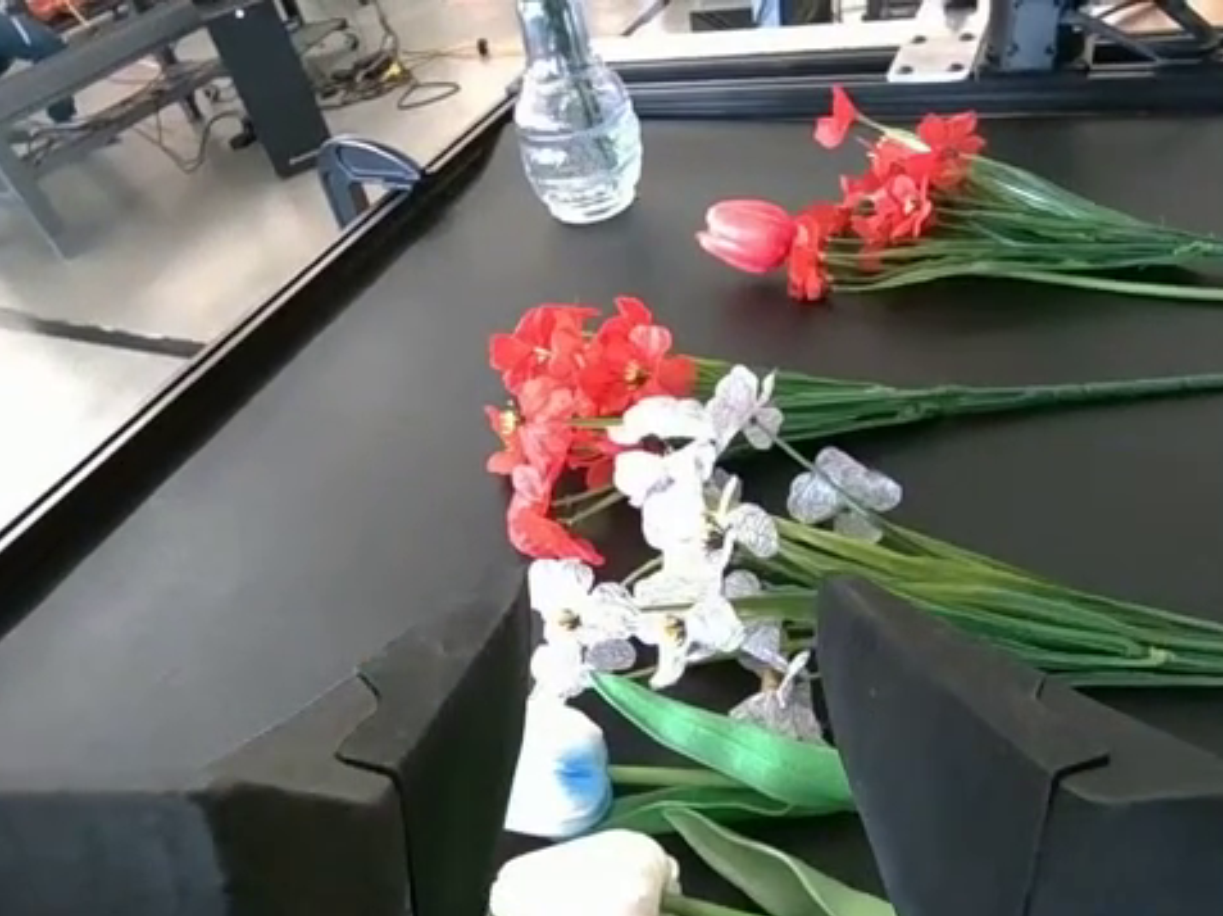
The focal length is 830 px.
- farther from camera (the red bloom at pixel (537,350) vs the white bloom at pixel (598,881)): the red bloom
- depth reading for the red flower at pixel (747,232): 40.7 centimetres
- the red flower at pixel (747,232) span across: 4.5 centimetres
